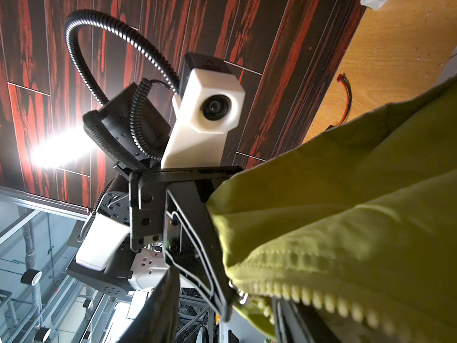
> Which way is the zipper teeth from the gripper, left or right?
Right, no doubt.
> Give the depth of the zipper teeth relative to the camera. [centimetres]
6.2cm, roughly.
